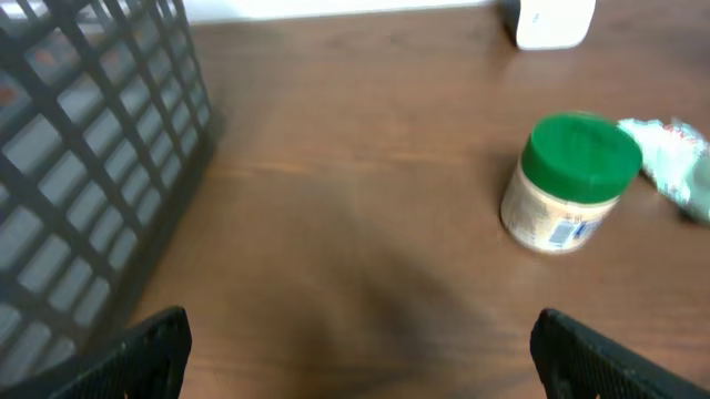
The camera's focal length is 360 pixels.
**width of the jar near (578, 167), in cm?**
Approximately 6.6cm.

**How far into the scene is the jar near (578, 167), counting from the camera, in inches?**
Approximately 8.4in.

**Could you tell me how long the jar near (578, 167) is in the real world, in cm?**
Approximately 10.2cm.

